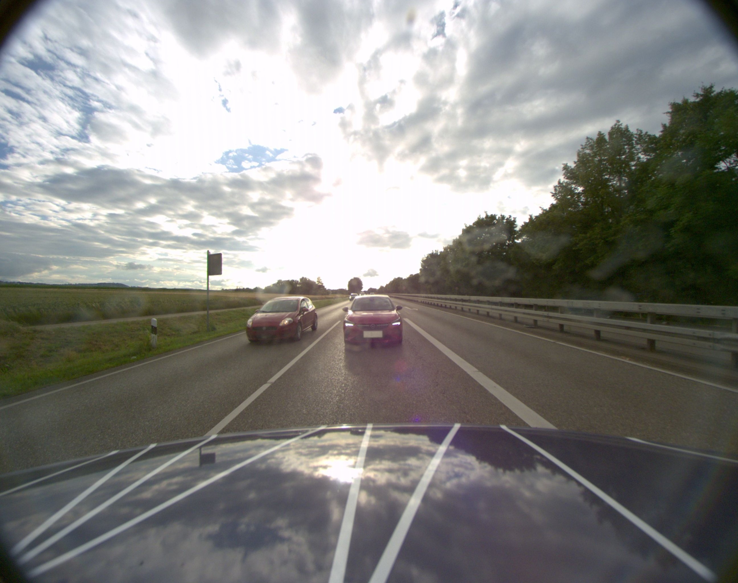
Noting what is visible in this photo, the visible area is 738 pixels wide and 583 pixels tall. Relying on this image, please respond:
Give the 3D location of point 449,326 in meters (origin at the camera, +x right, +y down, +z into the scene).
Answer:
(3.67, 1.46, 11.98)

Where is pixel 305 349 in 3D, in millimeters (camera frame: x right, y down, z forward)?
(-1980, 1666, 7845)

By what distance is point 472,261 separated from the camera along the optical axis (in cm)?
4043

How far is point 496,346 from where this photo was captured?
7535mm

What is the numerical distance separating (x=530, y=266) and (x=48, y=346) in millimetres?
33991

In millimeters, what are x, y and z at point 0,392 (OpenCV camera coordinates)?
(-6983, 1846, 4891)

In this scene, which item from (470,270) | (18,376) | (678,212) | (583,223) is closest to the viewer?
(18,376)

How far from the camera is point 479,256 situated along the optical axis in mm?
39623

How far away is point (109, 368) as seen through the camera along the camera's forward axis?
6347 mm

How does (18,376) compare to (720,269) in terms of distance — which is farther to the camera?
(720,269)

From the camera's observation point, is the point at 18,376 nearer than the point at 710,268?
Yes

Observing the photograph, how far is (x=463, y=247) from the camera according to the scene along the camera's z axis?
142 ft

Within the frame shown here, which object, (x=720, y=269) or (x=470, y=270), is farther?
(x=470, y=270)

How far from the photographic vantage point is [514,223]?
37.8 metres

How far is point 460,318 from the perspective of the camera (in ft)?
49.0

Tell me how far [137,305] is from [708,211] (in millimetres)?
31871

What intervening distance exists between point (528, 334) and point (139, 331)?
15.5 m

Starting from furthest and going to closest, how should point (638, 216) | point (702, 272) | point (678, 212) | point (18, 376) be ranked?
point (638, 216) → point (702, 272) → point (678, 212) → point (18, 376)

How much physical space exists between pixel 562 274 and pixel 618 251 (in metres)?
8.15

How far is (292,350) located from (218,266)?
22.3 ft

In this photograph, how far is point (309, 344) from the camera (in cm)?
860

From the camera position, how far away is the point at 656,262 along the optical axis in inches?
614

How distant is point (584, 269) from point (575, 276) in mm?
1780
